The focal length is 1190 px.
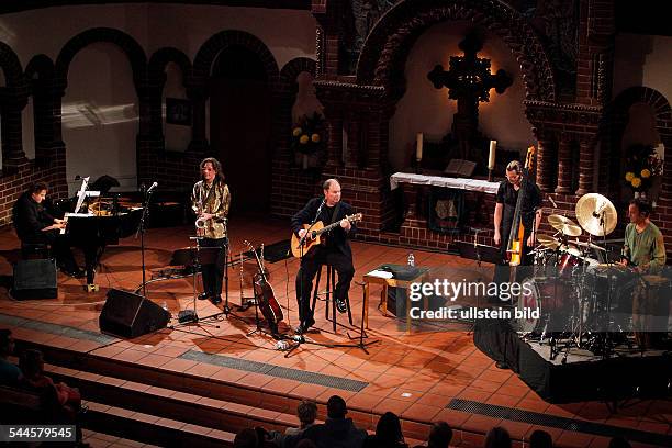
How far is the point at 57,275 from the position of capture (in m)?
16.0

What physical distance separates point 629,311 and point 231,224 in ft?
26.5

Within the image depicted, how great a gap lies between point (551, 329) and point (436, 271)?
123 inches

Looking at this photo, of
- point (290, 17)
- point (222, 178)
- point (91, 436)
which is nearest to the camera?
point (91, 436)

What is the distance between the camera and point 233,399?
12.3m

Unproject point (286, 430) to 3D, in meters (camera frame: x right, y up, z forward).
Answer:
(-0.46, -1.89, 10.85)

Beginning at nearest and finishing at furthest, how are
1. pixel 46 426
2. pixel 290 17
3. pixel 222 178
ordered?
pixel 46 426 → pixel 222 178 → pixel 290 17

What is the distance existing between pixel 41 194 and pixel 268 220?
4.66 metres

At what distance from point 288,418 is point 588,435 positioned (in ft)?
9.63

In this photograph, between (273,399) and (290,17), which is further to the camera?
(290,17)

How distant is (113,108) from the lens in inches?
777

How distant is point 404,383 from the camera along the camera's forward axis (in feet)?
40.8

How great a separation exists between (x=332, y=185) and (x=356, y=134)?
14.6ft

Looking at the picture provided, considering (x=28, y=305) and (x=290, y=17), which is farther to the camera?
(x=290, y=17)

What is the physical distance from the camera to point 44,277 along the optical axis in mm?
14938

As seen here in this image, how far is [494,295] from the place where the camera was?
1453 centimetres

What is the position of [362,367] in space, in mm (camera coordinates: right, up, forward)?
(290, -1547, 12852)

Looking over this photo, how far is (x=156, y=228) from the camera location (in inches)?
727

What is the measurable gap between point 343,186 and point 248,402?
20.1 feet

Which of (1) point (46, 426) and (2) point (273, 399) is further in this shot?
(2) point (273, 399)

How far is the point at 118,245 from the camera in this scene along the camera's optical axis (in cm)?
1758

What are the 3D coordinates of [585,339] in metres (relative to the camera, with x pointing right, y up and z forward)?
(2.60, -1.21, 12.41)

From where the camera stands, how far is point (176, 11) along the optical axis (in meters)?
19.4
